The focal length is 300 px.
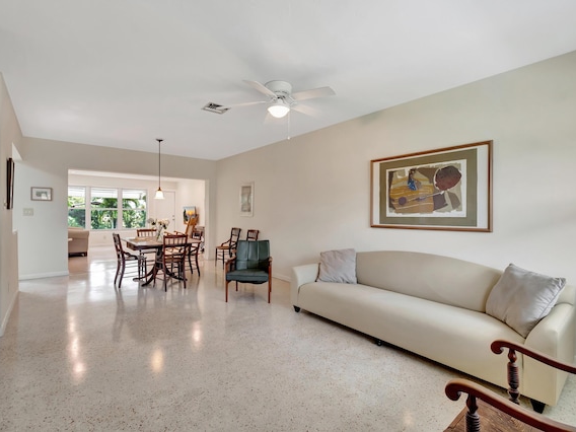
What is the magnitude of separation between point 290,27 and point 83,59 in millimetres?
1961

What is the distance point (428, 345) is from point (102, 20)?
12.0 feet

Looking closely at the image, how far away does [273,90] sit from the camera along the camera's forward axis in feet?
10.3

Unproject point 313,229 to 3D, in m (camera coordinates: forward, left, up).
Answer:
(4.97, -0.44, -0.23)

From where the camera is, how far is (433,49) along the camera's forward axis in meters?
2.52

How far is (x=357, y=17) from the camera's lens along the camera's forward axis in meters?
2.13

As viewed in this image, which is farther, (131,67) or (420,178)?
(420,178)

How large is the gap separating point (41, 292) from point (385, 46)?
5796mm

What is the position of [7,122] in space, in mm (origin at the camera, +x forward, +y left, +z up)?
(3607, 3388, 1133)

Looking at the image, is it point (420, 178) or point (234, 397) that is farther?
point (420, 178)

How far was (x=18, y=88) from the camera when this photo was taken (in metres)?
3.43

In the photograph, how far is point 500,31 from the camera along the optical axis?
2.30m

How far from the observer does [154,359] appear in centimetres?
264

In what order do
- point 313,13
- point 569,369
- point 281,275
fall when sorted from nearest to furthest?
point 569,369
point 313,13
point 281,275

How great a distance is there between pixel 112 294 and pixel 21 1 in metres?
3.85

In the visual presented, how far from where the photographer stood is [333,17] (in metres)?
2.14

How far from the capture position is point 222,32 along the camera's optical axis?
7.60ft

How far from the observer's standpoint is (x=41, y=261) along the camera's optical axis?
5.69m

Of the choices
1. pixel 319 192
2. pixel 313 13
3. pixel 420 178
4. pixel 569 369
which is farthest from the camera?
pixel 319 192

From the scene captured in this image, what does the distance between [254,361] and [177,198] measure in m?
10.0

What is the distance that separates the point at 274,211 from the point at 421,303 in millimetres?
3490

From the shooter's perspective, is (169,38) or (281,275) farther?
(281,275)

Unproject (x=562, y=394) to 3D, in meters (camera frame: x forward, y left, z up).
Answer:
(2.19, -2.03, -1.32)
